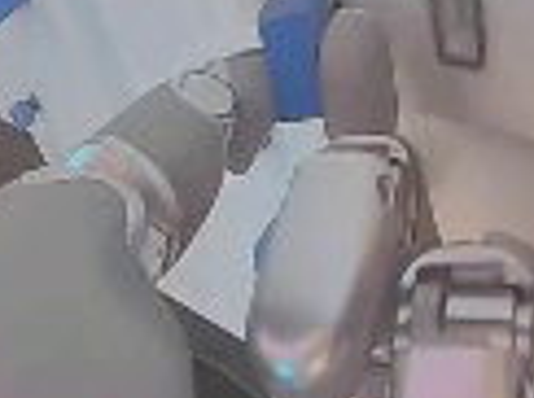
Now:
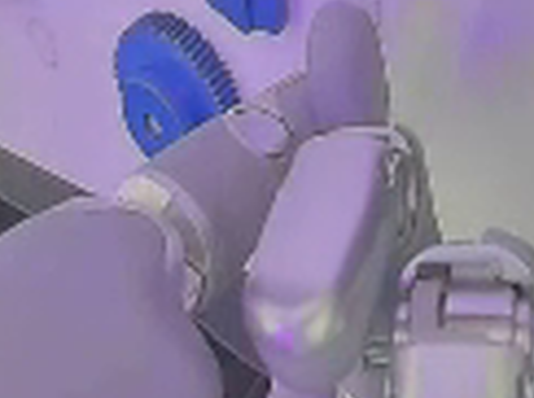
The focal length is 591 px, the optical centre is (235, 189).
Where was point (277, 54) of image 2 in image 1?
hidden
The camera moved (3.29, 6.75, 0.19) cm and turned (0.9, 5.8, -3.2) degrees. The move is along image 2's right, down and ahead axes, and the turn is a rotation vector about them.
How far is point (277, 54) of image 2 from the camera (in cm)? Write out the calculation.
Same point in image 1: hidden, so can't triangulate
Depth by eye ≈ 19.0 cm
